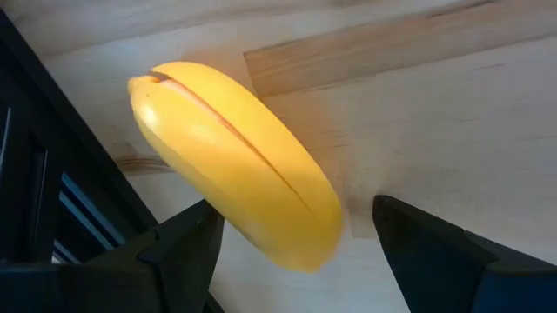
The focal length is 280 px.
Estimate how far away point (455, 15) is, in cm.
6.8
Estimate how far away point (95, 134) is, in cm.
12.7
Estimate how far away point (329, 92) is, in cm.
8.8
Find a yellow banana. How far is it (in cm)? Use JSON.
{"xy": [210, 127], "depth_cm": 7.1}
